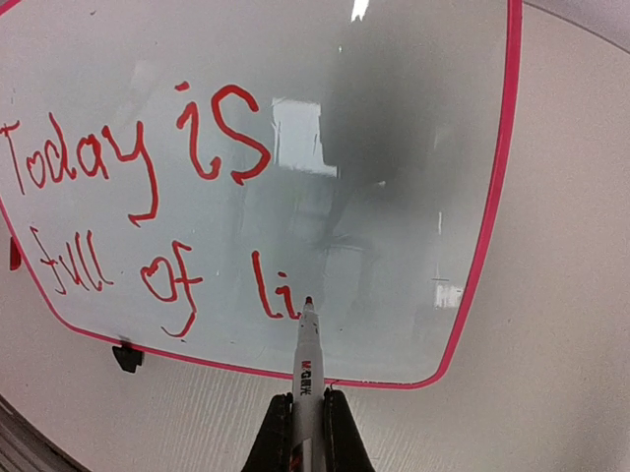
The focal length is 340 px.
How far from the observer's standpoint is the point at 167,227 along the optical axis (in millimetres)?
183

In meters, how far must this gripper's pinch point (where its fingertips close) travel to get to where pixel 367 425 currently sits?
0.19

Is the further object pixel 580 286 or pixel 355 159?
pixel 580 286

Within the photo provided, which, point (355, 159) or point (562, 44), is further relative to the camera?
point (562, 44)

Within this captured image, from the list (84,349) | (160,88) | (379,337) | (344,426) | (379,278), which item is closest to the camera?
(344,426)

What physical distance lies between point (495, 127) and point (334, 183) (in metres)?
0.08

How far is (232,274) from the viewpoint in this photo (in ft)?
0.64

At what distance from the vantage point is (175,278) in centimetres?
20.4

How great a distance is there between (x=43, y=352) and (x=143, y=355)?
152 mm

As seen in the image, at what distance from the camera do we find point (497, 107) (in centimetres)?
12.4

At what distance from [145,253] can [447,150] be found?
181 millimetres

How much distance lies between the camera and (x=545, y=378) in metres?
0.23

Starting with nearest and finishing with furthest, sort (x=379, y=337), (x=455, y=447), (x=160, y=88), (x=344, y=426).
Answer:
(x=344, y=426), (x=160, y=88), (x=379, y=337), (x=455, y=447)

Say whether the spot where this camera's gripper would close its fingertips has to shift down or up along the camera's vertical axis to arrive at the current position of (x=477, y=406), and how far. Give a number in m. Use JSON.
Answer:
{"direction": "down", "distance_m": 0.091}

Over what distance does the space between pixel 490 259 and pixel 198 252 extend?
0.23 metres

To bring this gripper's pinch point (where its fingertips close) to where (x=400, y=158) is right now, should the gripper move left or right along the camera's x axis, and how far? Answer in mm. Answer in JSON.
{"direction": "right", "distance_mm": 41}

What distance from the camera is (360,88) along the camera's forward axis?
0.13 metres

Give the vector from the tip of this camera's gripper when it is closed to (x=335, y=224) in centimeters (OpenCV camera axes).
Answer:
(1.3, -5.8, 7.3)

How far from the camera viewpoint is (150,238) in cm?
19.0

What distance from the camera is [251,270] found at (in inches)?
7.47

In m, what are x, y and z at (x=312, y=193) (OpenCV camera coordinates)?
(0.002, -0.020, 0.159)

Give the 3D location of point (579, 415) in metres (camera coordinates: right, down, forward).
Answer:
(0.254, 0.169, 0.216)

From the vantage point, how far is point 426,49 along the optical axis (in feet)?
0.39

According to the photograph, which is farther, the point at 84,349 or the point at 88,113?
the point at 84,349

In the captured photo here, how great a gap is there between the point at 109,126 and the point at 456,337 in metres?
0.24

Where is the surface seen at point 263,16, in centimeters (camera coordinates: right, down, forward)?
(-1.9, -9.1, 11.9)
